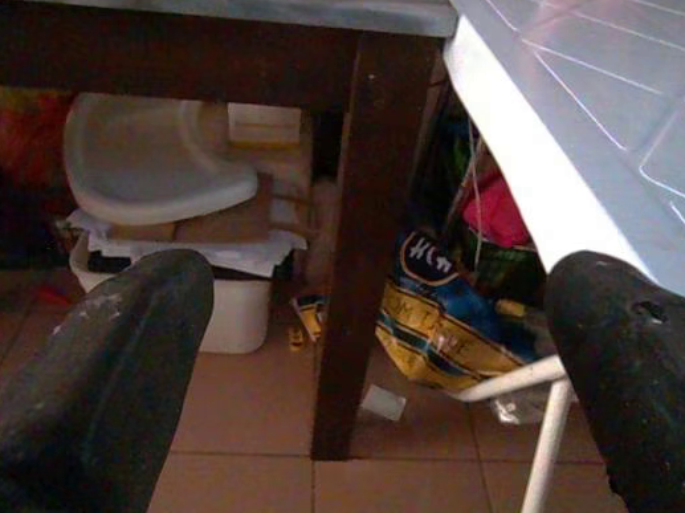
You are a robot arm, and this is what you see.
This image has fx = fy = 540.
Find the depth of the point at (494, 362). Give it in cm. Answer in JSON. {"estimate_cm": 82.5}
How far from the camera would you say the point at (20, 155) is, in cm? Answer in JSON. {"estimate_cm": 91.3}
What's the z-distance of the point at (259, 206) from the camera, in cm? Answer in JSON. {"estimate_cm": 92.2}
